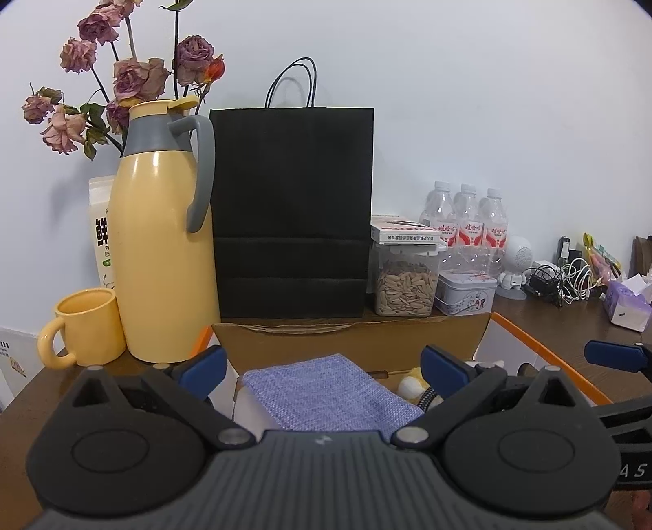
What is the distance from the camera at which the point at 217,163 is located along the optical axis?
416mm

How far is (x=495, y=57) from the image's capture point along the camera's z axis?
1.580 ft

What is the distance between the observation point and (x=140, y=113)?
0.269 metres

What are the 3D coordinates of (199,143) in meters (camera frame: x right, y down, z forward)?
(-0.126, -0.128, 0.267)

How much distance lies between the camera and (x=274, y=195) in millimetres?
437

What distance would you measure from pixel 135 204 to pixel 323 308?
313mm

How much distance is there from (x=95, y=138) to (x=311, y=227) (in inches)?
14.71

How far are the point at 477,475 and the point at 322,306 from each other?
0.438 m

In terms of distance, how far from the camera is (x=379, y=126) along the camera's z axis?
0.520 meters

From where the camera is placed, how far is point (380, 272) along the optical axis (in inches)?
18.62

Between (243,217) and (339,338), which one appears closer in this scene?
(339,338)

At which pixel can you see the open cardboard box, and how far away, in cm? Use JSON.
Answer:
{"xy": [354, 340], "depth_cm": 31.4}

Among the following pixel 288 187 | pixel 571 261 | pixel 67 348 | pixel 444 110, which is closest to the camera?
pixel 67 348

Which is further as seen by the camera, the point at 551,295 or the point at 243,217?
the point at 551,295

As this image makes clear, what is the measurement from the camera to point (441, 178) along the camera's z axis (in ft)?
1.829

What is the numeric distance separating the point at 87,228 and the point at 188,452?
683 mm

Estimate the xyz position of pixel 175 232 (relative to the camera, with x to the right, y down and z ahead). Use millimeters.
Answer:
(-161, -43, 300)

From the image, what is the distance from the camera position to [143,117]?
27.1 cm
